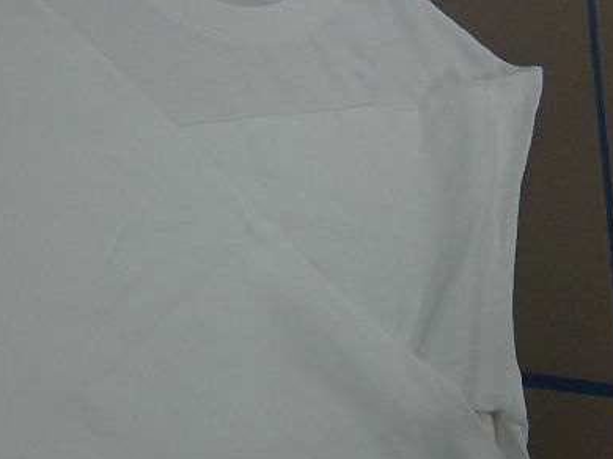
<question>Could you work out the distance between the surface at (250, 109) and the surface at (527, 260)?
A) 0.236 metres
B) 1.085 metres
C) 0.506 metres</question>
<answer>A</answer>
<question>Tell me how far it is between the surface at (275, 80) and the surface at (327, 113).
A) 0.040 metres
B) 0.069 metres</question>
<answer>A</answer>
<question>which is nearer, the surface at (527, 260) or the surface at (414, 304)
A) the surface at (527, 260)
B) the surface at (414, 304)</question>
<answer>B</answer>
<question>Quick one: depth of the surface at (499, 87)?
A) 0.920 metres
B) 1.564 metres
C) 0.541 metres
D) 2.658 metres</question>
<answer>C</answer>
<question>Estimate how far from the lens the surface at (250, 109) is.
A) 0.422 metres
B) 0.692 metres</question>
<answer>A</answer>
